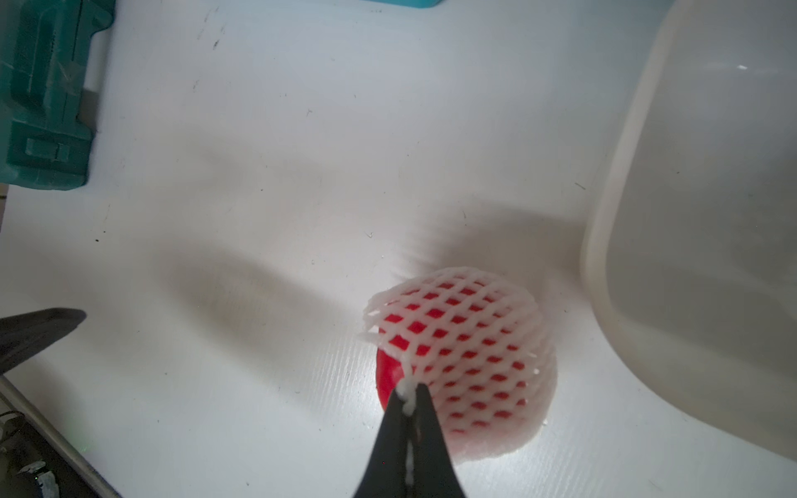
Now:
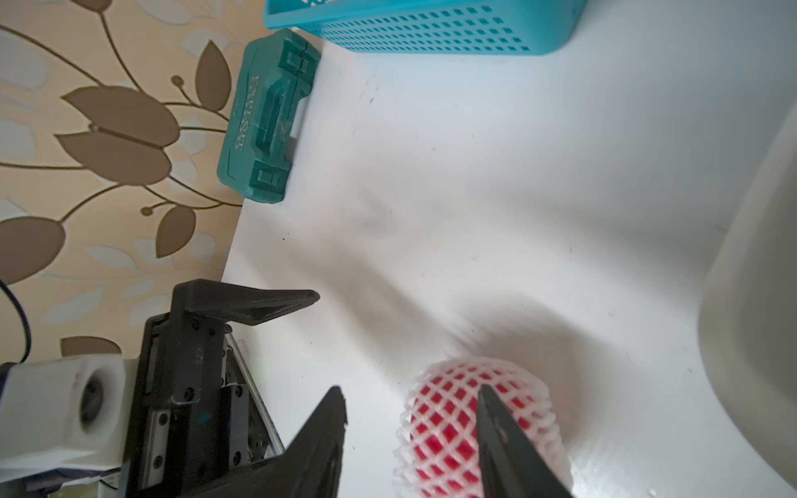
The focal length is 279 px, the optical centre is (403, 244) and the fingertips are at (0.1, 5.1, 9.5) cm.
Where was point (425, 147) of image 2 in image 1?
[295, 106]
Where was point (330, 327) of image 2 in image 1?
[190, 347]
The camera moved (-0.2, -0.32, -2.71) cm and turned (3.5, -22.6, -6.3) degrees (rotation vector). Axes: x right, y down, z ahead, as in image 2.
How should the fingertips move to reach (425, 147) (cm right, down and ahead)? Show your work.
In image 1: (295, 106)
Lens distortion: small, but non-square pixels can throw off triangulation
Estimated depth ≈ 25.9 cm
Right of the camera ≈ 2.0 cm
Down from the camera ≈ -8.5 cm
From the fingertips = (right, down, depth) - fingertips = (2.0, -8.5, 25.9) - (0.1, 5.1, 9.5) = (1.9, -13.6, 16.4) cm
Between the fingers? no
